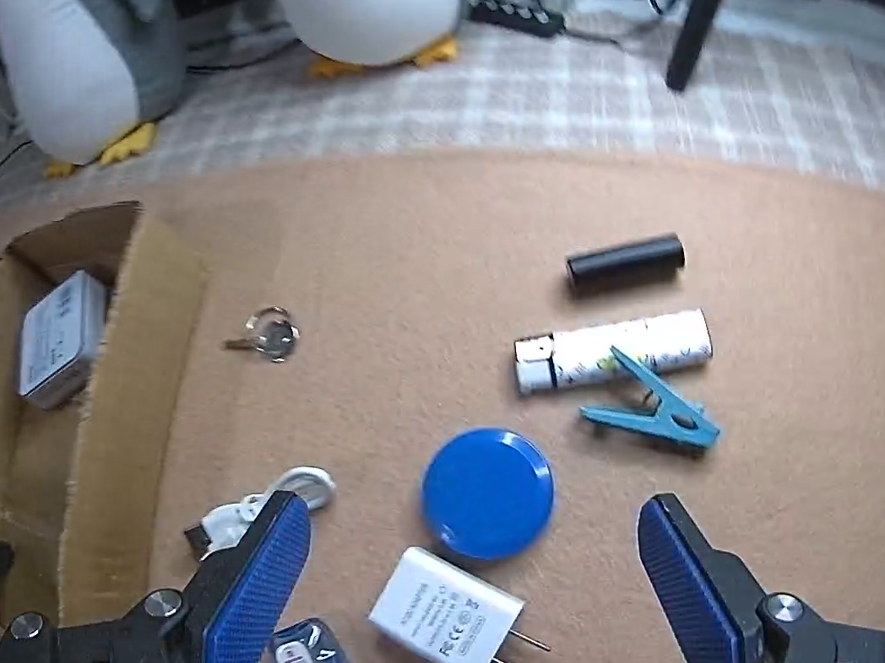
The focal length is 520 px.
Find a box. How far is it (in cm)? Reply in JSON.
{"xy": [63, 329], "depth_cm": 23.3}
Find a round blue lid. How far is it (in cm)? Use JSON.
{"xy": [485, 485], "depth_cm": 18.9}
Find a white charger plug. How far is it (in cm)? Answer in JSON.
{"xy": [453, 618], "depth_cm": 16.5}
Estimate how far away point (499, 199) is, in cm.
25.3
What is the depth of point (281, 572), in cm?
9.4
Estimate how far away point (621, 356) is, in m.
0.197
